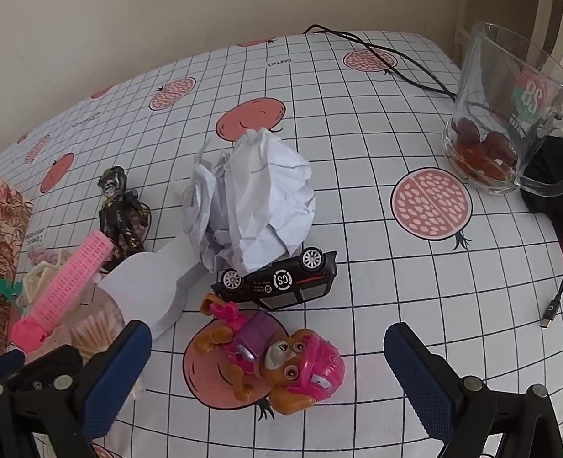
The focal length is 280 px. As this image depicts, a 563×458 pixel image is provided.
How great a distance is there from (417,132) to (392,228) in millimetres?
106

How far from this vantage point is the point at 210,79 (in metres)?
0.322

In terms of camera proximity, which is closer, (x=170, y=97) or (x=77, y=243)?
(x=77, y=243)

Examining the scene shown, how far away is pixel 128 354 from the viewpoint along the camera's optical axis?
0.082m

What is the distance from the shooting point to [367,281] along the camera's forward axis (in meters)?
0.170

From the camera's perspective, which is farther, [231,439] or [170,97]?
[170,97]

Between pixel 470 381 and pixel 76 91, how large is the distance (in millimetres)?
729

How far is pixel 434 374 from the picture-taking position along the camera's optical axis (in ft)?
0.230

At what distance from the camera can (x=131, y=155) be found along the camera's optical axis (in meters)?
0.274

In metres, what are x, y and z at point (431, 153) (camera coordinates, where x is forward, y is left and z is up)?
(0.210, -0.129, 0.065)

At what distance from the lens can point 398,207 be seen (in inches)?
7.54

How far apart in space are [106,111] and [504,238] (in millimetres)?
514

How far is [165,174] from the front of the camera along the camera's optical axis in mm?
246

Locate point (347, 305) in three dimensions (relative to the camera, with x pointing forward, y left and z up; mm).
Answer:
(165, -41, -46)

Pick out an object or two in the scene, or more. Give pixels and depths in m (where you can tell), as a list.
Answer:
- glass mug (507, 114)
- pink pup toy (283, 362): 0.124 m
- black cable (375, 50)
- table (397, 284): 0.165 m
- black toy car (279, 280): 0.148 m

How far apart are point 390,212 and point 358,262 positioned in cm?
4.5

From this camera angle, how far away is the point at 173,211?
0.222m

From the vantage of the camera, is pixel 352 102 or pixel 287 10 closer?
pixel 352 102
